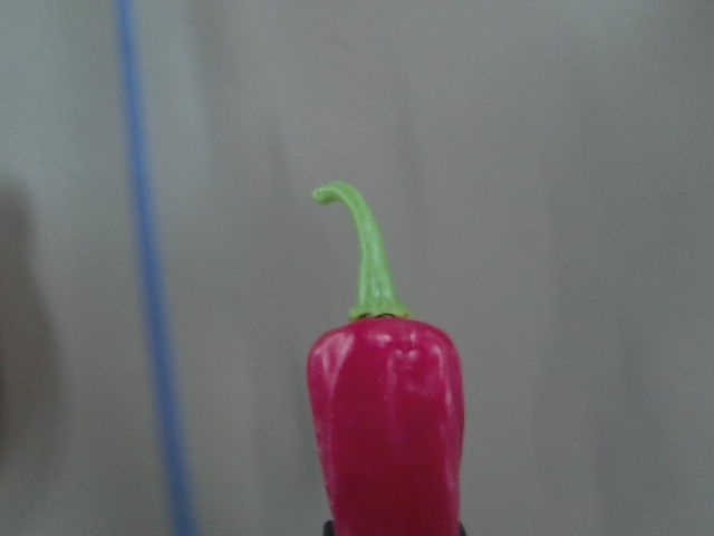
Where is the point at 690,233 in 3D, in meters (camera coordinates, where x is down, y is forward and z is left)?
(-0.016, 0.225, -0.145)

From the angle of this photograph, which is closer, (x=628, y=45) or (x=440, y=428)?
(x=440, y=428)

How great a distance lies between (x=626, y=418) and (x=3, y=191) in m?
0.336

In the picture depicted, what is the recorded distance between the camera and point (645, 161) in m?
0.230

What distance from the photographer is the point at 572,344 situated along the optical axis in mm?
230

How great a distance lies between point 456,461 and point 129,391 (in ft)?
0.661

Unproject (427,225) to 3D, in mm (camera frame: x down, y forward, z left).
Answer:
(-21, 245, -33)

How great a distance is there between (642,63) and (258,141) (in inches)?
7.25

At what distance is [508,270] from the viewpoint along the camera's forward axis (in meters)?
0.237

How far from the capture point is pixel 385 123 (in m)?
0.252

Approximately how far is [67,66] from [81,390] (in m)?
0.176

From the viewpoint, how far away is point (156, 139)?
272 millimetres

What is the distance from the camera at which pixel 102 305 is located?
0.271 meters

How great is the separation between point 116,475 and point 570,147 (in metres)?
0.274

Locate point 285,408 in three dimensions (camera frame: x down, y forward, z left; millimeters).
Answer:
(67, 251, 35)

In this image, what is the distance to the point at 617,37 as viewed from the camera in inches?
9.35

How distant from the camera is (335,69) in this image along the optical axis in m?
0.259

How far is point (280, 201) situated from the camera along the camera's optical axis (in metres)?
0.258

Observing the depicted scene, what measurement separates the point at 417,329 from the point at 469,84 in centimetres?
16.7

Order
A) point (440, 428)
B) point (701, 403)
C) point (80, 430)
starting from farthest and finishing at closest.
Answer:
point (80, 430)
point (701, 403)
point (440, 428)

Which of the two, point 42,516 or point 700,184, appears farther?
point 42,516

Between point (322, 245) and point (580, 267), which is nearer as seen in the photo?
point (580, 267)

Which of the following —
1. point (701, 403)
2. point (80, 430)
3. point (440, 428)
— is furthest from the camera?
point (80, 430)
